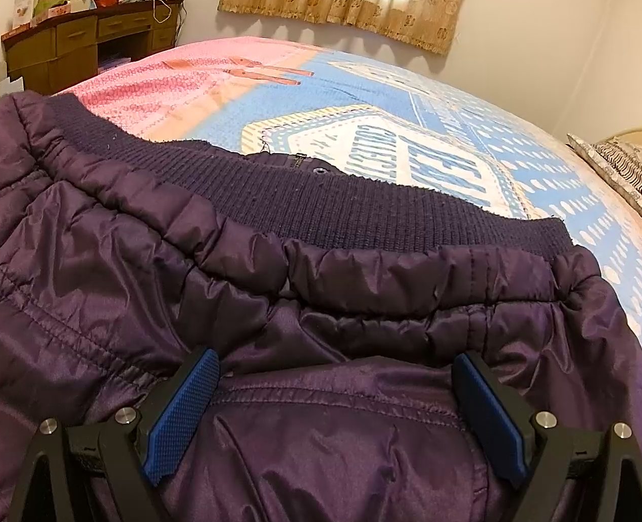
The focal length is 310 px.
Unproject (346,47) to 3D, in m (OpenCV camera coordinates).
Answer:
(0.143, -1.318, 1.596)

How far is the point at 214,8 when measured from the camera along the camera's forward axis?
1.463 metres

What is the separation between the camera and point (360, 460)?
0.069 m

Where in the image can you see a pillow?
[636,176]

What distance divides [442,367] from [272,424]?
6.2cm

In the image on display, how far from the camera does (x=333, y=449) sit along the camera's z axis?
0.071m

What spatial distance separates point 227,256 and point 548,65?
91.83 inches

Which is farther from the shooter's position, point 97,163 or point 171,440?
point 97,163

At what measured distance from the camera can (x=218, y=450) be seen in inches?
2.76

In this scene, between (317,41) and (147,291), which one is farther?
(317,41)

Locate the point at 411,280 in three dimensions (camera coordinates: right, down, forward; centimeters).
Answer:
(3.0, 0.7, 10.2)

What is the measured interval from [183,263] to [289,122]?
0.904 ft

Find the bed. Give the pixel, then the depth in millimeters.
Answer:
(602, 242), 324 millimeters

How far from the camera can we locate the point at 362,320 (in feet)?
0.339

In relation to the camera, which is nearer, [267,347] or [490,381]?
[490,381]

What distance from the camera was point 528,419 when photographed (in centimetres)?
5.8

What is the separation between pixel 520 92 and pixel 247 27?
1.834m

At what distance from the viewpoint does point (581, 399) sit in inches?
3.07

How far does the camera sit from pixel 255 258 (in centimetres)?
10.2
